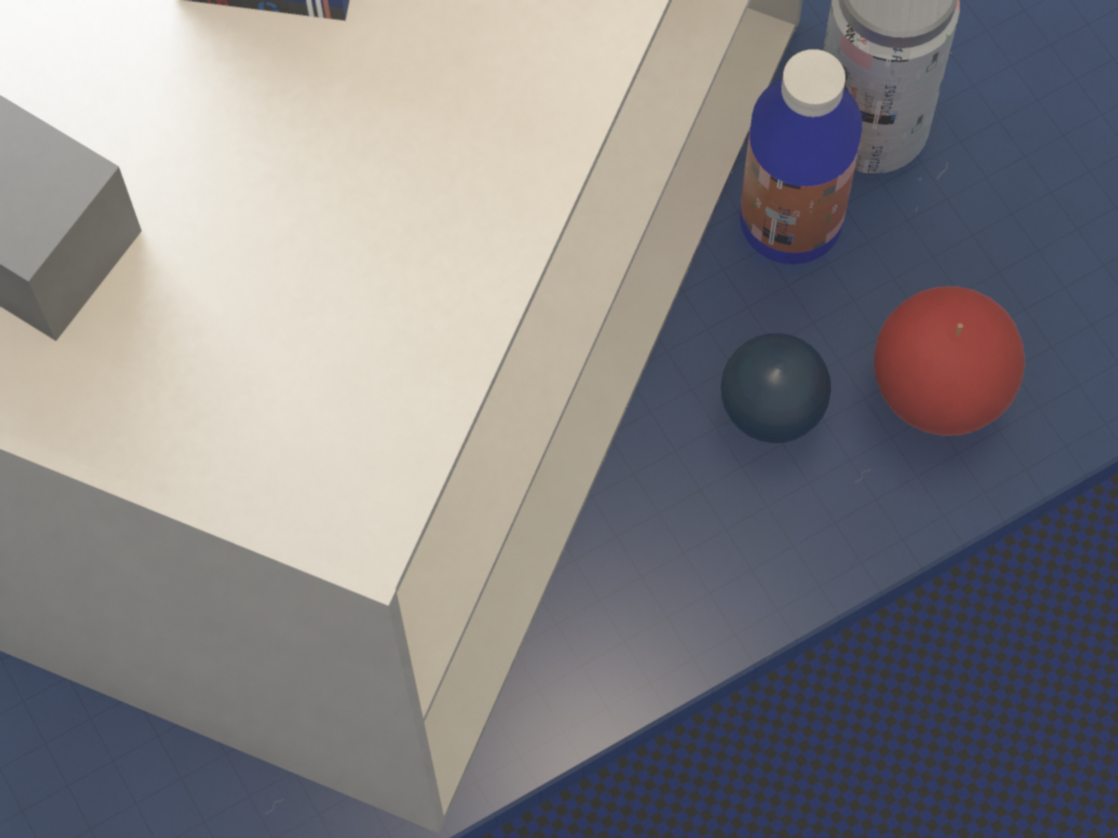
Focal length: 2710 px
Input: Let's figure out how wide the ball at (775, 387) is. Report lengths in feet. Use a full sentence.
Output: The ball at (775, 387) has a width of 0.2 feet.
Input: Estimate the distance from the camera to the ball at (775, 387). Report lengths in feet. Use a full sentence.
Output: The range from the camera to the ball at (775, 387) is 4.5 feet.
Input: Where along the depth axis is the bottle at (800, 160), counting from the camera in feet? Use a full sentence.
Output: The distance from the camera to the bottle at (800, 160) is 4.4 feet.
